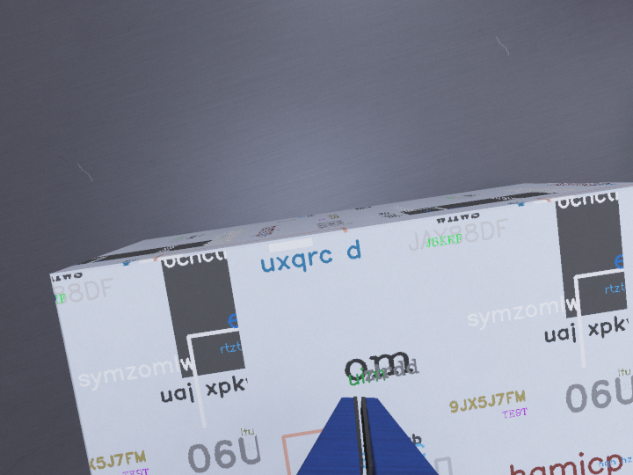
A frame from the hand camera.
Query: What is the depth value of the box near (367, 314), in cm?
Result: Maybe 15.1 cm.
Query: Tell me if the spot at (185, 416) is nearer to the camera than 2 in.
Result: No
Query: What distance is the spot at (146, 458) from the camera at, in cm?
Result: Looks like 15.3 cm.
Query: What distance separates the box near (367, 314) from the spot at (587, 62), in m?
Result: Around 0.176 m.
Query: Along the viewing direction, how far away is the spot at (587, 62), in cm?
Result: It's 23.8 cm away.
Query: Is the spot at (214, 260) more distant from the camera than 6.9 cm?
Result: Yes
